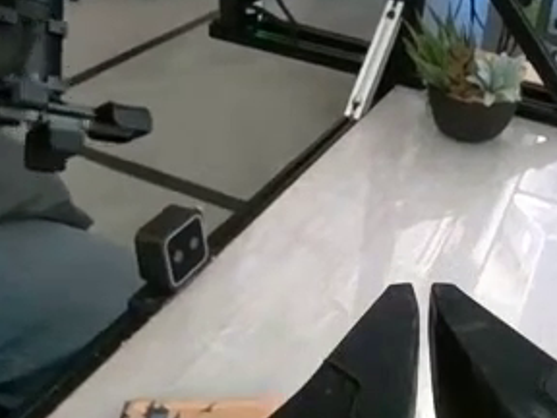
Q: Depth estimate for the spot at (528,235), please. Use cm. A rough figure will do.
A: Maybe 53 cm.
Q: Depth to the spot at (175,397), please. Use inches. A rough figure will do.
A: Maybe 16 in.
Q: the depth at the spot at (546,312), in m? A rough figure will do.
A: About 0.45 m.
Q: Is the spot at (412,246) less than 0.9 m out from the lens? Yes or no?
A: Yes
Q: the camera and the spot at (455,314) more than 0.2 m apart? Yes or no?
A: No
